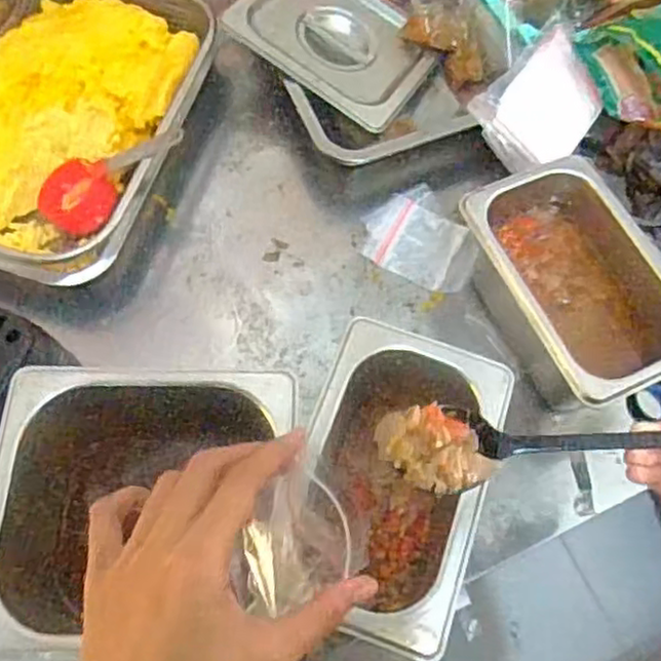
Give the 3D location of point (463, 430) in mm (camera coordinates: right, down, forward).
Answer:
(61, 46, 328)

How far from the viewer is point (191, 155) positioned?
0.659 meters

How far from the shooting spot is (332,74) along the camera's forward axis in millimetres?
625

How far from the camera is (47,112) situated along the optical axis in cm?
57.7

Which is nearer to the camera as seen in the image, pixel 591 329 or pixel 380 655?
pixel 591 329

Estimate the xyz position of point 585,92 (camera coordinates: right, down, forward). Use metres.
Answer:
(0.218, -0.203, 0.589)

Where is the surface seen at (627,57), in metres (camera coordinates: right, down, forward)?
(0.254, -0.233, 0.588)

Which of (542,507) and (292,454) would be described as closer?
(292,454)

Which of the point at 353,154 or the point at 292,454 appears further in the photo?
the point at 353,154

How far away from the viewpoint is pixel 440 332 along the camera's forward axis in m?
0.559

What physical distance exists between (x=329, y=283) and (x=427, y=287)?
80 mm

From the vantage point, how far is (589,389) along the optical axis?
446 millimetres

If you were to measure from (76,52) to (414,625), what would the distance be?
51.4 cm

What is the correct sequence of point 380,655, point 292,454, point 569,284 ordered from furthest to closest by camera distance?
point 380,655
point 569,284
point 292,454

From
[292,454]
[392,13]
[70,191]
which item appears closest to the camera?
[292,454]

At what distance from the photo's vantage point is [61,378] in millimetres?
443

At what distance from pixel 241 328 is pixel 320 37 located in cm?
28.5

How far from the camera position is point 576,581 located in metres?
1.277

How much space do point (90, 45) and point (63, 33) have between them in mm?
26

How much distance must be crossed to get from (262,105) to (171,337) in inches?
10.18

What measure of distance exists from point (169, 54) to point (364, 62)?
0.573 feet

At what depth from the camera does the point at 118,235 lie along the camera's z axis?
543 mm

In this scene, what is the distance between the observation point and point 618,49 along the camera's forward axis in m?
0.589
